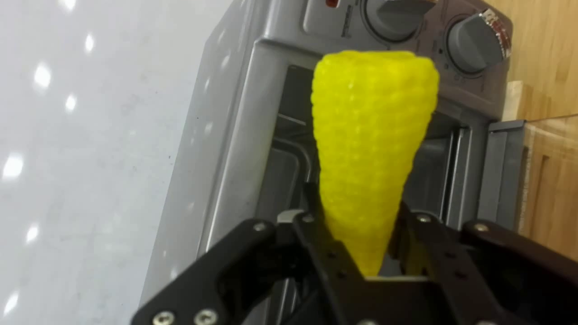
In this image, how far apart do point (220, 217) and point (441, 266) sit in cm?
13.5

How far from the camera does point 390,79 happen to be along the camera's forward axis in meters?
0.106

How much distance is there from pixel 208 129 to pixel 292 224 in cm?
14.5

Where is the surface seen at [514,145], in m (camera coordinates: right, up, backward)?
(0.152, 0.013, -0.224)

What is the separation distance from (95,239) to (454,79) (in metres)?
0.418

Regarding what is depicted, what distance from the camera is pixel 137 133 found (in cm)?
41.9

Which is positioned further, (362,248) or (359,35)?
(359,35)

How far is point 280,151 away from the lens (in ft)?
1.489

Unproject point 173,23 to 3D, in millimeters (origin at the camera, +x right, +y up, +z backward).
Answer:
(-153, 186, -439)

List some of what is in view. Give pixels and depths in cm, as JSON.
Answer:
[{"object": "corn", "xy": [372, 148], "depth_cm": 11.7}]

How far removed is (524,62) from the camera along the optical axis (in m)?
0.298

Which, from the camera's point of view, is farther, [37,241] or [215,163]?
[37,241]

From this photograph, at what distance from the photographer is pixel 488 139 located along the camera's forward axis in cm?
24.1

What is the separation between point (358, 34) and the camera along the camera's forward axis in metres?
0.214

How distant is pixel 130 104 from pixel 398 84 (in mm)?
393

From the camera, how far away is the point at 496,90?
0.772 feet

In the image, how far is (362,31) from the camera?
21.4 centimetres

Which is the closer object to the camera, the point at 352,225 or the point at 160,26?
the point at 352,225
